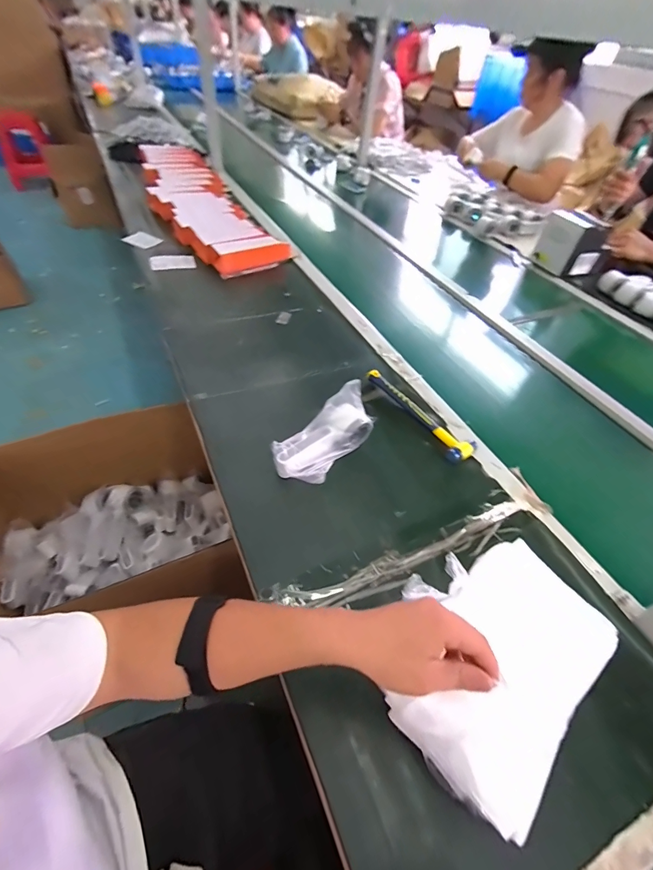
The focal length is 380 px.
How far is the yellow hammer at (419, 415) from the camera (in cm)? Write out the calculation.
Opposite edges: (366, 376), (469, 458)
Real size across the line of sight ≈ 23.8 cm
Size in the image = √((469 − 366)² + (458 − 376)²) = 132 px
Depth = focal length × real size / size in the image = 380 × 23.8 / 132 = 68.5 cm
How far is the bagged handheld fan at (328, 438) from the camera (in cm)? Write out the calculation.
Opposite edges: (278, 476), (364, 407)
Real size across the line of sight ≈ 17.4 cm
Size in the image = √((364 − 278)² + (476 − 407)²) = 110 px
Depth = focal length × real size / size in the image = 380 × 17.4 / 110 = 60.1 cm
